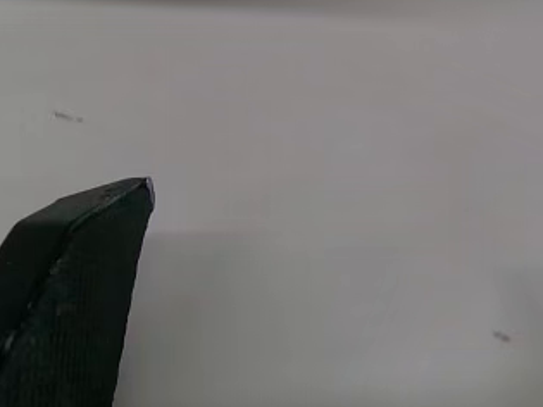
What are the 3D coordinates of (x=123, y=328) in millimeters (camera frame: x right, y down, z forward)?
(-19, 16, 91)

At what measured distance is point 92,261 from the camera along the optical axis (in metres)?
0.080

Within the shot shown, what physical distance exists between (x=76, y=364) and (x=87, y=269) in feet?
0.034

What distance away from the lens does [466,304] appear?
121mm

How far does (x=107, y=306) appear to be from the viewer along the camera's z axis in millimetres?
86

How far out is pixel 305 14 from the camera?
17.5 centimetres

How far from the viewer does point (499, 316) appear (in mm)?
119

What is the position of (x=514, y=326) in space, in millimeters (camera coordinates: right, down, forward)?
(42, 21, 118)

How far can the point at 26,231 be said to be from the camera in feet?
0.252

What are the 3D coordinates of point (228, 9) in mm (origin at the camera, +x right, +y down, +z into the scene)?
(-11, -50, 172)

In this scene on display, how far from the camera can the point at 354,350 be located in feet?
0.369

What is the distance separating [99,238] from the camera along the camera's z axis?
3.27 inches

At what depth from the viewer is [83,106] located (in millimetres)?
144
